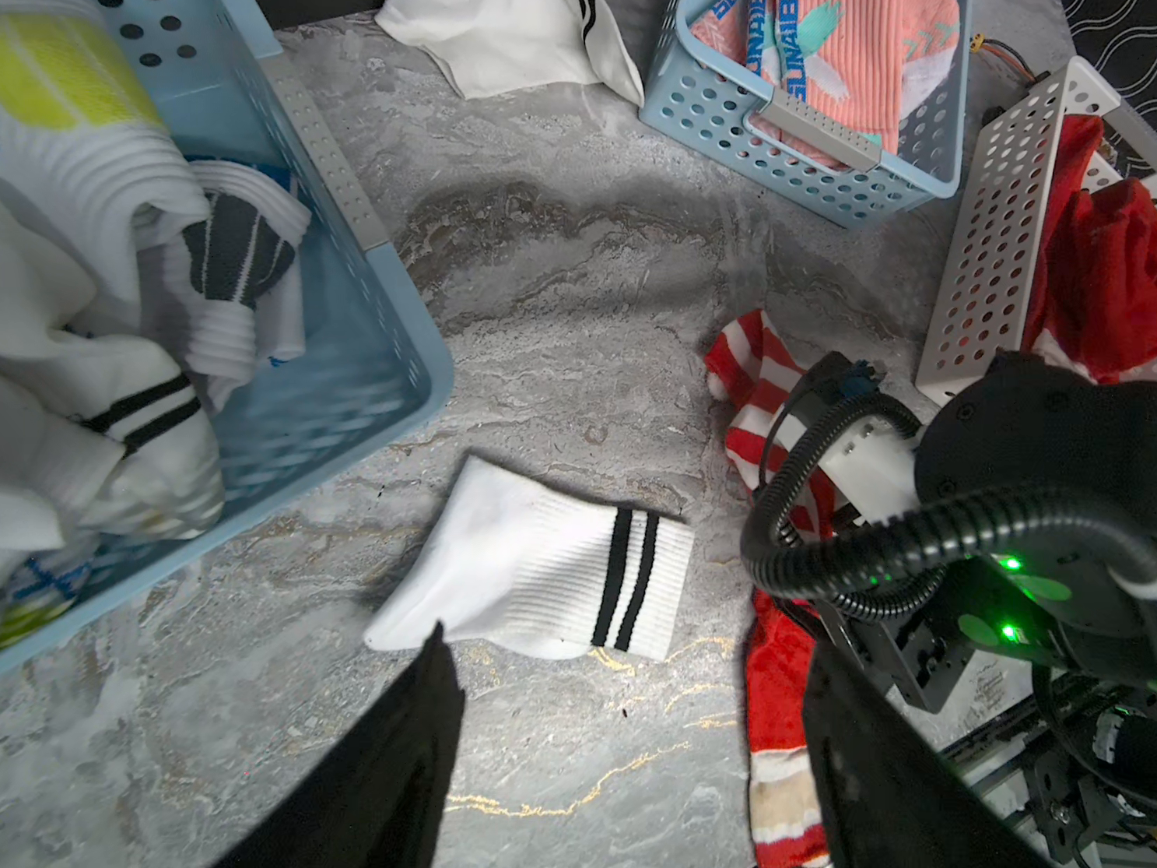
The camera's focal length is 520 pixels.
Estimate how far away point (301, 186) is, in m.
0.25
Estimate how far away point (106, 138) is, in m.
0.17
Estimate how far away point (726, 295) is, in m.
0.36
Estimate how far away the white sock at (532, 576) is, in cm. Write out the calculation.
Physical size ≈ 14.2 cm
Opposite edges: (422, 552), (676, 608)
Apparent size = sqrt((676 - 422)^2 + (608 - 552)^2) = 260 px
Depth = focal length * physical size / apparent size = 520 * 14.2 / 260 = 28.4 cm
